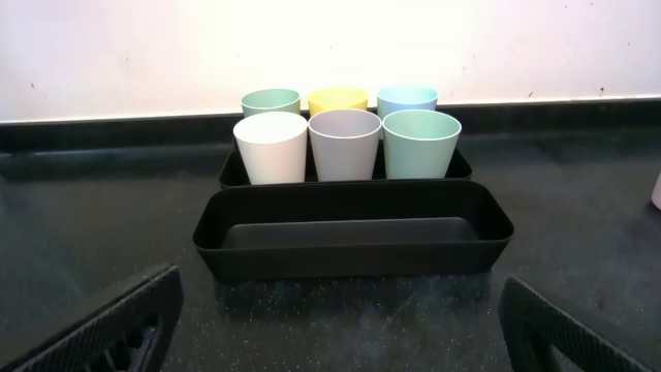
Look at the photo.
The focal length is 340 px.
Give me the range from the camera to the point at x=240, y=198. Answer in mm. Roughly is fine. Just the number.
348

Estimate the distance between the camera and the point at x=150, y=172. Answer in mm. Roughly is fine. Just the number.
482

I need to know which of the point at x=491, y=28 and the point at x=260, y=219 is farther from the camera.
point at x=491, y=28

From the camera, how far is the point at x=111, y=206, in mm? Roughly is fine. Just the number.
411

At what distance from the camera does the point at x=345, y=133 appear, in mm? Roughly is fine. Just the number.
418

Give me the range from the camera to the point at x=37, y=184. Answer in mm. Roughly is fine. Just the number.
466

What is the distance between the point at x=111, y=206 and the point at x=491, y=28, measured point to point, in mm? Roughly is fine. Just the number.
578

